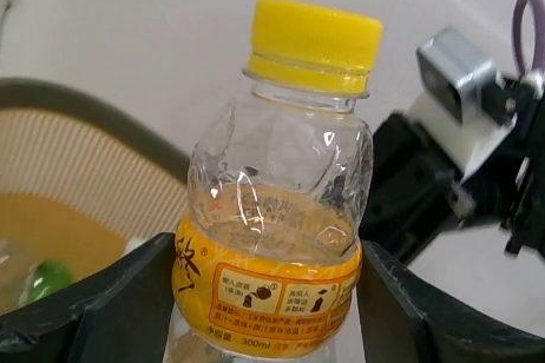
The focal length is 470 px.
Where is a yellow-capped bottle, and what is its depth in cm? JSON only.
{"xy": [267, 266], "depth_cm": 11.4}
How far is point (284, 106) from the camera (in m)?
0.12
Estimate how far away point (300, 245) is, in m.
0.12
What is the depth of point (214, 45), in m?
0.55
